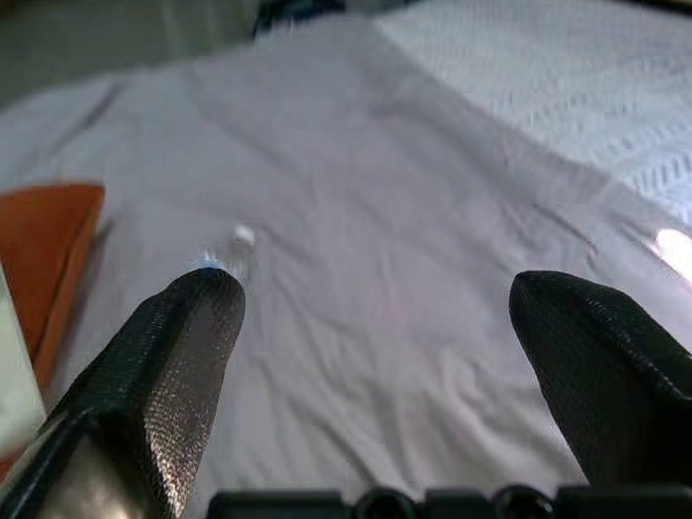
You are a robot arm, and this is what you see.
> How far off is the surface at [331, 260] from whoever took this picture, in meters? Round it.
Approximately 0.52 meters.
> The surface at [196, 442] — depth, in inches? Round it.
Approximately 3 inches.
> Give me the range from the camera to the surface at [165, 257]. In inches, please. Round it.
Approximately 23 inches.
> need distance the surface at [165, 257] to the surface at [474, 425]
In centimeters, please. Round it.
Approximately 41 centimeters.
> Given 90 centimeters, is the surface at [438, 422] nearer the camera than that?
Yes.
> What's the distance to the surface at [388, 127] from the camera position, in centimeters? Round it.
Approximately 72 centimeters.
